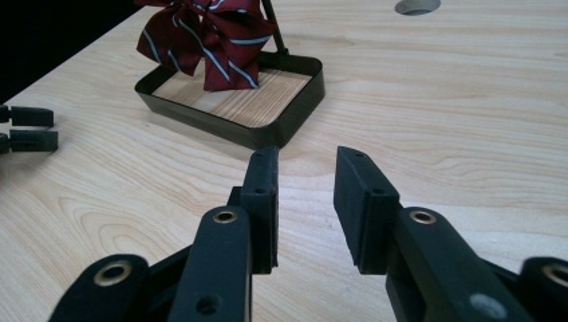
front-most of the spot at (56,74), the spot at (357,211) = the spot at (357,211)
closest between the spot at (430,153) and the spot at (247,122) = the spot at (430,153)
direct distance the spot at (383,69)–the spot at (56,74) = 53.0 cm
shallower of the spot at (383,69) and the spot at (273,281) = the spot at (273,281)
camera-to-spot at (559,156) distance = 18.3 cm
